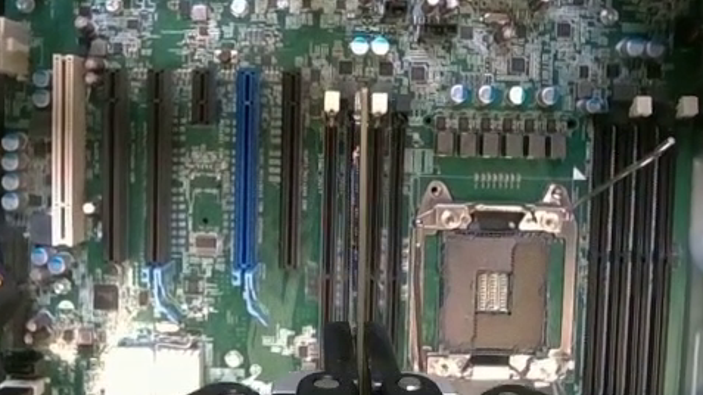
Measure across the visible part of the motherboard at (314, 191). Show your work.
Actual span ≈ 32.0 cm
Edges: (7, 214), (687, 165)
Span in pixels = √((687 - 7)² + (214 - 165)²) = 682 px
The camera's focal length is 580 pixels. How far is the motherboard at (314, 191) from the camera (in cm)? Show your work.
Depth = focal length × actual span / span in pixels = 580 × 32.0 / 682 = 27.2 cm
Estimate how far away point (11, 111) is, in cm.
27.2
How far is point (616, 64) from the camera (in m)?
0.266
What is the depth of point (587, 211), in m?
0.270
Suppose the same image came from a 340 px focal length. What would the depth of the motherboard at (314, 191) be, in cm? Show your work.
Depth = focal length × actual span / span in pixels = 340 × 32.0 / 682 = 16.0 cm
